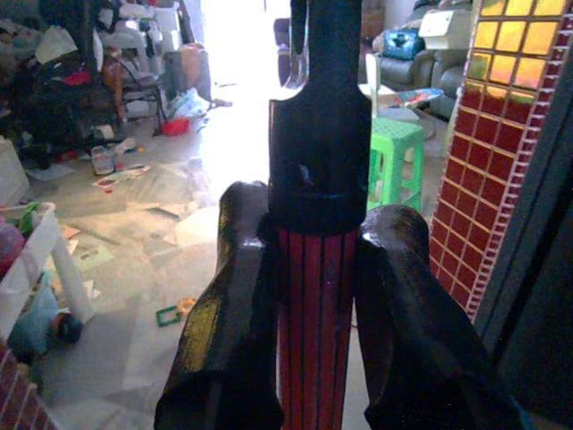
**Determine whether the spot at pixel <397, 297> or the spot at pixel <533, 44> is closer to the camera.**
the spot at pixel <397, 297>

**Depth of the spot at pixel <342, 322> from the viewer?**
9.5cm

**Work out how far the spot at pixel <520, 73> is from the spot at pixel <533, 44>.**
4.1cm

